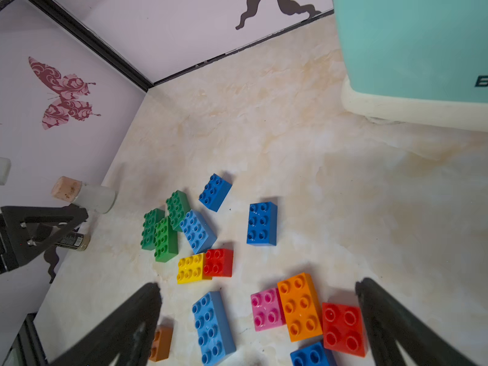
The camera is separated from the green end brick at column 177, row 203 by 36.9 centimetres.
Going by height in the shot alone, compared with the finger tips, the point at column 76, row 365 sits lower.
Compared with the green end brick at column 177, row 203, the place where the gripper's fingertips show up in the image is lower.
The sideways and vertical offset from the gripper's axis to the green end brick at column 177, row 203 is 15.0 centimetres to the left and 11.6 centimetres down.
